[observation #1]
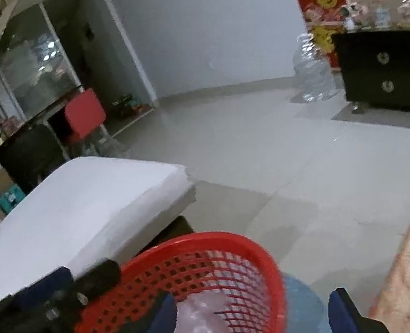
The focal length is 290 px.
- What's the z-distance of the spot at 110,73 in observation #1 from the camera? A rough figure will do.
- roughly 14 feet
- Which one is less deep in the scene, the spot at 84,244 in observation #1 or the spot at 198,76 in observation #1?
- the spot at 84,244 in observation #1
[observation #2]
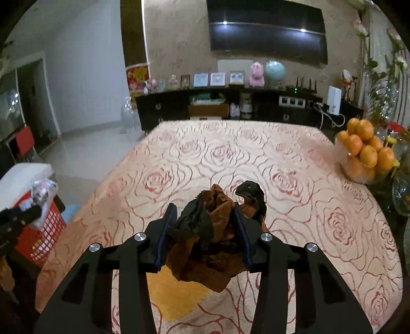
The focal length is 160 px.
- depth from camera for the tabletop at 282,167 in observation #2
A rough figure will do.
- roughly 1 foot
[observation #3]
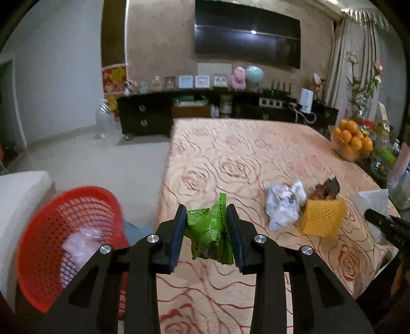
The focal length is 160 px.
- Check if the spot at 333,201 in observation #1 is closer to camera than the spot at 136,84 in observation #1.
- yes
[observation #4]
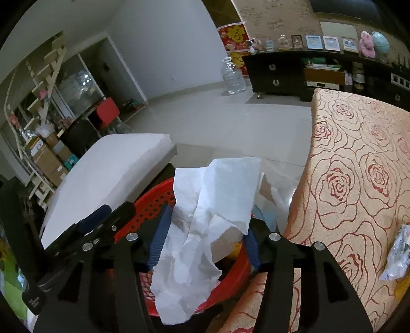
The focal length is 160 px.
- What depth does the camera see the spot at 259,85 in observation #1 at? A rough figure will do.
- roughly 8 feet
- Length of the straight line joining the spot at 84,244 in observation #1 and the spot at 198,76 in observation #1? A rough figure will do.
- roughly 9 feet
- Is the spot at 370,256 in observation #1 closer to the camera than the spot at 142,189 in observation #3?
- yes
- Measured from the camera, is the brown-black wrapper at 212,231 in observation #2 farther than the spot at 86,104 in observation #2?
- no
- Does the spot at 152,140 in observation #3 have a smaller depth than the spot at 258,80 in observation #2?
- no
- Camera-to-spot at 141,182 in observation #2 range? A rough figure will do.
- roughly 1 foot
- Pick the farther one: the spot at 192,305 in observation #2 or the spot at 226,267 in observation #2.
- the spot at 192,305 in observation #2
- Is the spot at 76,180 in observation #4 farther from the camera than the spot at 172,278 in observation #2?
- yes
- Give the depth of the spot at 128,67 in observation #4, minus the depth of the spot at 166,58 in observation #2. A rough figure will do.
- 4 feet
